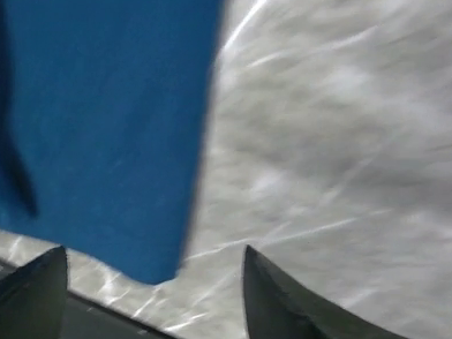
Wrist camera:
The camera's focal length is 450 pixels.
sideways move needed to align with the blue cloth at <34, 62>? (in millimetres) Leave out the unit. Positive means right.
-59

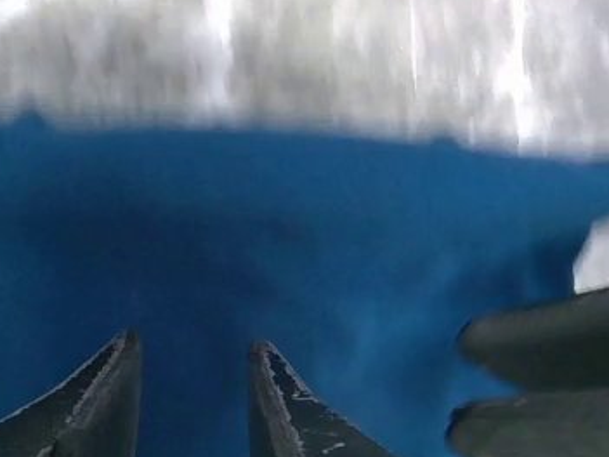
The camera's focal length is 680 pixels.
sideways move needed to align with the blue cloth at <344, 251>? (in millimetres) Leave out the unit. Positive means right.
41

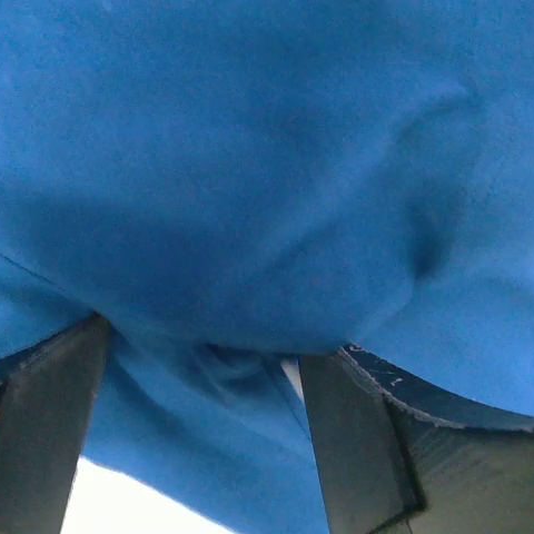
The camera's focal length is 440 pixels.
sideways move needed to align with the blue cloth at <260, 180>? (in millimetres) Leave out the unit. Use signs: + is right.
18

